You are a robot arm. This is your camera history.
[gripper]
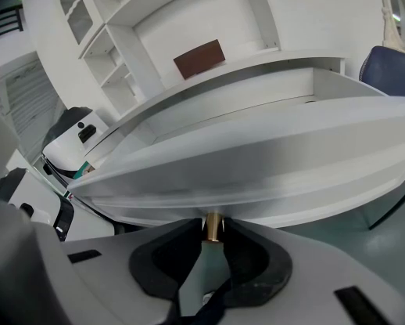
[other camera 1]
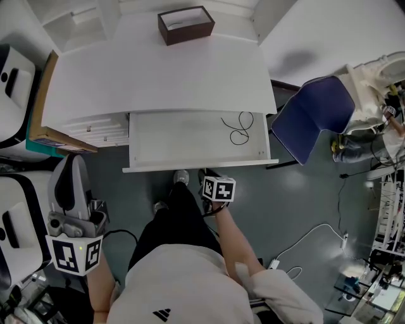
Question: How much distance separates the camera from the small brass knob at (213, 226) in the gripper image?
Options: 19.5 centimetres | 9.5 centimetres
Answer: 9.5 centimetres

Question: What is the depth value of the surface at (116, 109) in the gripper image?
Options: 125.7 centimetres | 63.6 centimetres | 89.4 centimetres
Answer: 63.6 centimetres

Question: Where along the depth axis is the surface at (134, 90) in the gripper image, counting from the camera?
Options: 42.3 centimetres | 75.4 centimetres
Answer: 75.4 centimetres

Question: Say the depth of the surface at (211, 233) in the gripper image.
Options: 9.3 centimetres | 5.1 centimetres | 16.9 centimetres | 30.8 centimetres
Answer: 9.3 centimetres

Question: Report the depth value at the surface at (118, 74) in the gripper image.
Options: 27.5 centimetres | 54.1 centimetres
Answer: 54.1 centimetres

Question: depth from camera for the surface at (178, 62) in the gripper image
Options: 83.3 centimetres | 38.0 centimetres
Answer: 38.0 centimetres

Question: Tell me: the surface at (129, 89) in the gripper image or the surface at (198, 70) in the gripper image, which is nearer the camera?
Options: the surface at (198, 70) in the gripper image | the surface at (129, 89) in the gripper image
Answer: the surface at (198, 70) in the gripper image

